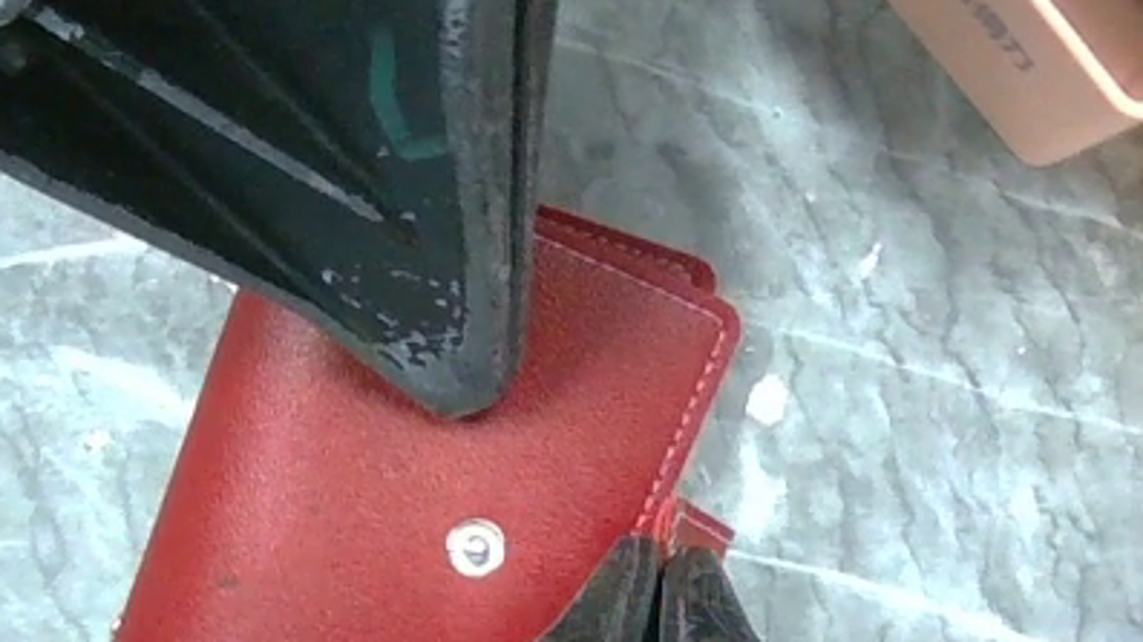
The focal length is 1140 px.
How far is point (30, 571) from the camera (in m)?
0.192
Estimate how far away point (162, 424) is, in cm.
19.2
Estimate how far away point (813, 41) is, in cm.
19.4
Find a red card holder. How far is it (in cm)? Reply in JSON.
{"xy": [358, 551], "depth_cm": 17.7}
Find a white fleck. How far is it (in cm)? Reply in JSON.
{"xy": [767, 404], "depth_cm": 19.7}
